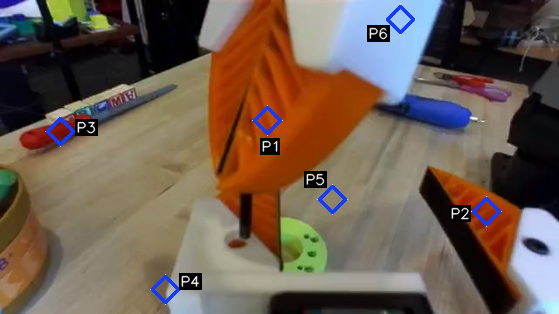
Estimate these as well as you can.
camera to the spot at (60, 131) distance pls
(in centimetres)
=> About 49.7 centimeters.
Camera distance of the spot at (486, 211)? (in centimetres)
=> About 10.0 centimeters.
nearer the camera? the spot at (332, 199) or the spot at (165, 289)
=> The spot at (165, 289).
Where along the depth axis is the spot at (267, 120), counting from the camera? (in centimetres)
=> About 11.1 centimeters.
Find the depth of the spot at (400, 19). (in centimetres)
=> About 8.9 centimeters.
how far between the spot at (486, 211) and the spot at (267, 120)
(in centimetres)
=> About 7.6 centimeters.
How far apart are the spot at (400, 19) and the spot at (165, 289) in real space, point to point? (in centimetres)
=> About 31.2 centimeters.
